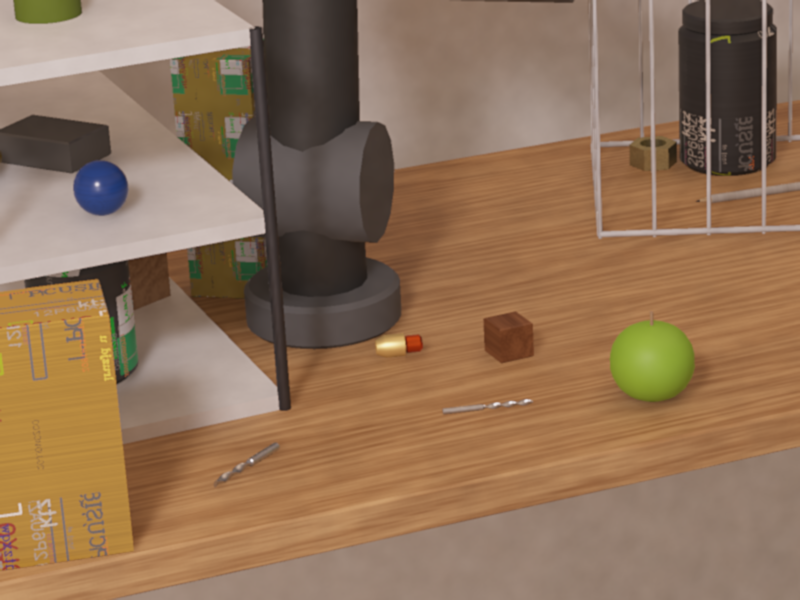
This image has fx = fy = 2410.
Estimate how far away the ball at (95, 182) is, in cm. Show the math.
Actual size ≈ 3.9 cm
Opposite edges: (81, 168), (120, 207)
Size in the image = √((120 − 81)² + (207 − 168)²) = 55 px
Depth = focal length × actual size / size in the image = 2410 × 3.9 / 55 = 170.9 cm
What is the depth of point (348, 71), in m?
1.837
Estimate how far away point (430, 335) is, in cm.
188.4
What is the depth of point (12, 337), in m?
1.500
